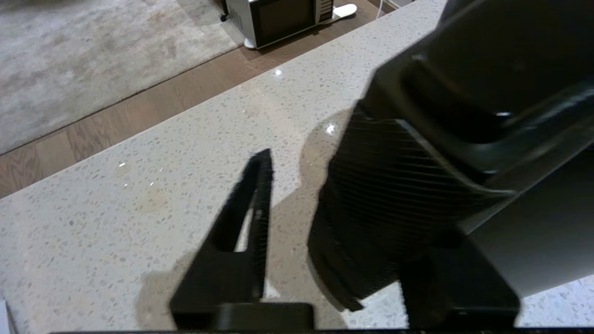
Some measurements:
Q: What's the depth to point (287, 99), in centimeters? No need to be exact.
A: I'd say 29 centimeters.
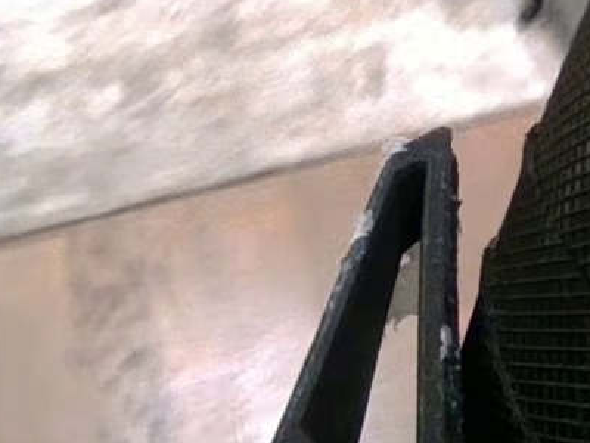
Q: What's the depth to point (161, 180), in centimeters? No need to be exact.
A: I'd say 185 centimeters.
